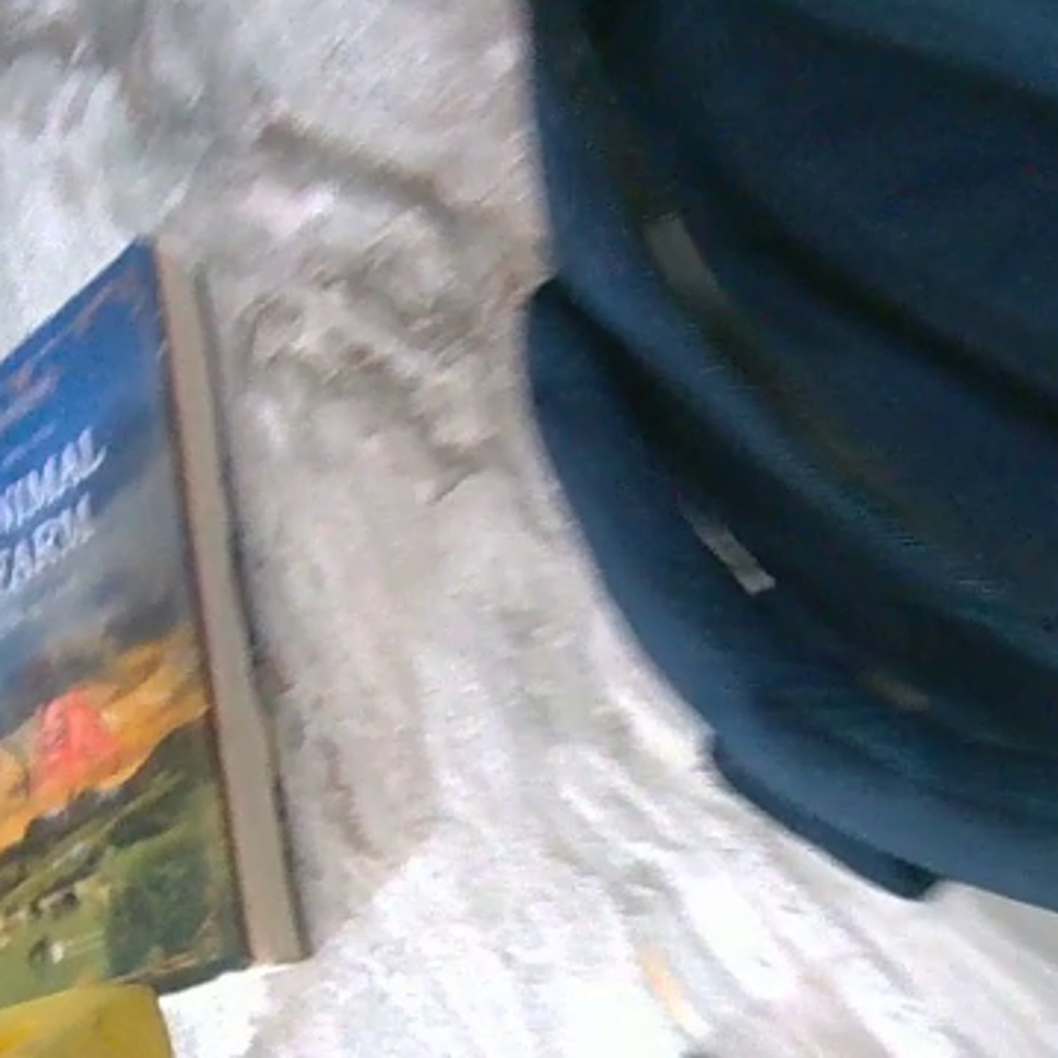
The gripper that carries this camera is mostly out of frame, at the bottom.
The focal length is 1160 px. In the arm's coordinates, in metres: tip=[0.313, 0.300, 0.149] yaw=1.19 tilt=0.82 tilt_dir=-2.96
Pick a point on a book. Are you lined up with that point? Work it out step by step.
Book: at (63, 691)
Spot straight below the gripper: (1044, 930)
Error right in the image ≈ -0.267 m
Error up in the image ≈ 0.059 m
Image right, in the arm's axes = (cos(yaw), sin(yaw)) = (cos(1.19), sin(1.19)) = (0.372, 0.928)
Image up, in the arm's axes = (-sin(yaw), cos(yaw)) = (-0.928, 0.372)
Move = error right * image right + error up * image up = -0.267 * (0.372, 0.928) + 0.059 * (-0.928, 0.372) = (-0.154, -0.226) m
New position = tip + move = (0.313, 0.300) + (-0.154, -0.226) = (0.159, 0.074) m
Distance to move = sqrt((-0.154)^2 + (-0.226)^2) = 0.273 m
Lined up (within 0.02 m)? 0.273 >= 0.02, so no
